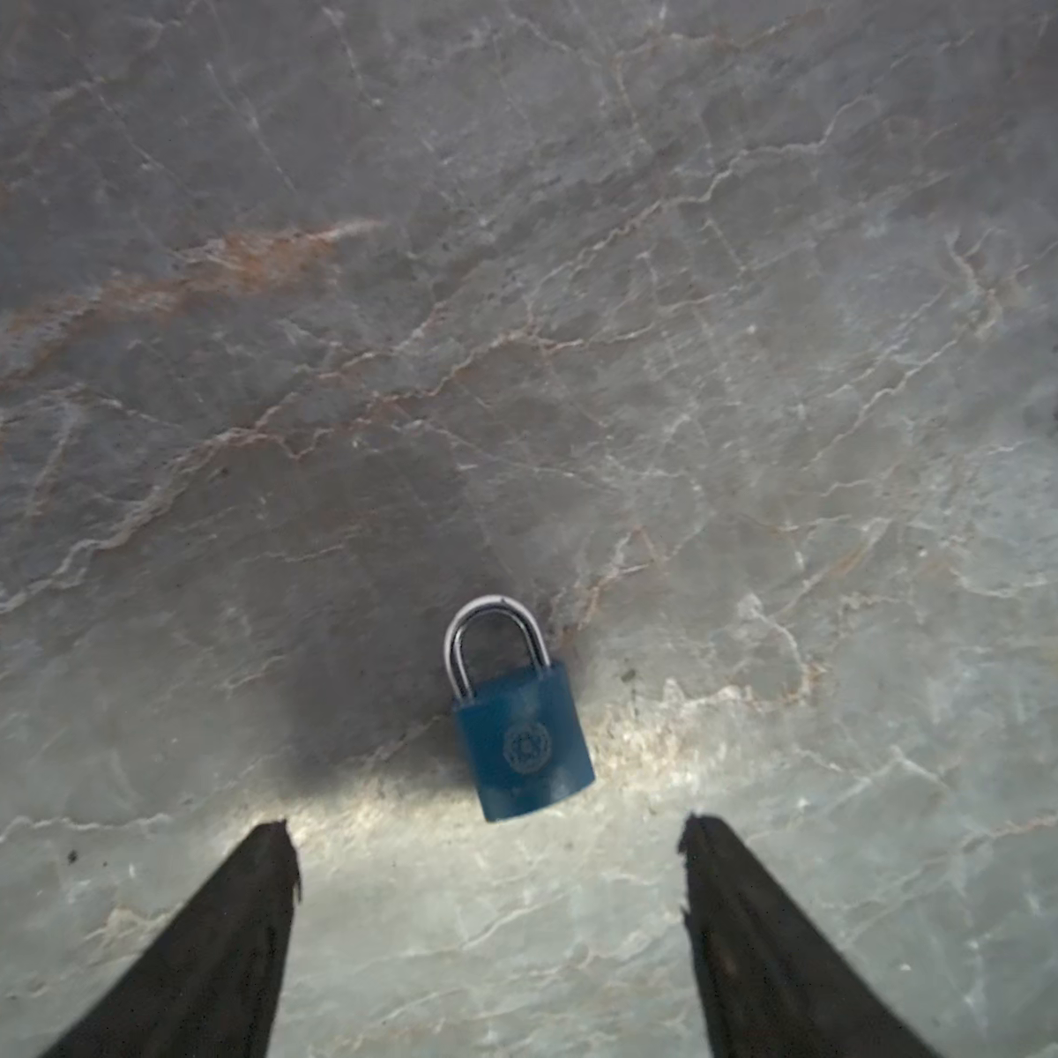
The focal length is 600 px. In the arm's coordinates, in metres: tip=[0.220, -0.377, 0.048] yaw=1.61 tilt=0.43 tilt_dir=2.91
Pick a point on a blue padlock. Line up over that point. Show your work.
Blue padlock: at (525, 743)
Where the gripper would land: (452, 762)
Error right in the image: about 0.013 m
Error up in the image: about 0.007 m
Image right, in the arm's axes = (cos(yaw), sin(yaw)) = (cos(1.61), sin(1.61)) = (-0.039, 0.999)
Image up, in the arm's axes = (-sin(yaw), cos(yaw)) = (-0.999, -0.039)
Move = error right * image right + error up * image up = 0.013 * (-0.039, 0.999) + 0.007 * (-0.999, -0.039) = (-0.007, 0.013) m
Target = tip + move = (0.220, -0.377) + (-0.007, 0.013) = (0.213, -0.364) m
Distance to move = sqrt((-0.007)^2 + 0.013^2) = 0.015 m
Lined up before the move (within 0.02 m)? 0.015 < 0.02, so yes
